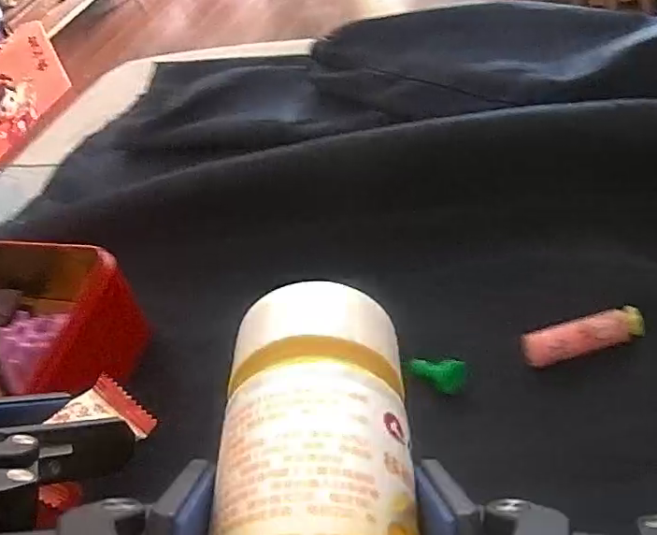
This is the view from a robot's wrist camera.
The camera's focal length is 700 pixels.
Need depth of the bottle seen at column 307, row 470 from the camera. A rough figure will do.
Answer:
11 centimetres or so.
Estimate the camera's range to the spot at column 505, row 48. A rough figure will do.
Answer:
47 centimetres from the camera.
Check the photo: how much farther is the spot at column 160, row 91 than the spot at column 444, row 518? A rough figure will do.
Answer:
It's 50 centimetres deeper.
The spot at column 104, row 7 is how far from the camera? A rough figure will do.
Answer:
Looks like 303 centimetres.
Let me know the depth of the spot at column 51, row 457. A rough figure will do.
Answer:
The camera is 19 centimetres from the spot at column 51, row 457.
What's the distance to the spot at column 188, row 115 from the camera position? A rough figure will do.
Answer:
54 centimetres, roughly.
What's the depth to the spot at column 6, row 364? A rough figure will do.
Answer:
34 centimetres or so.
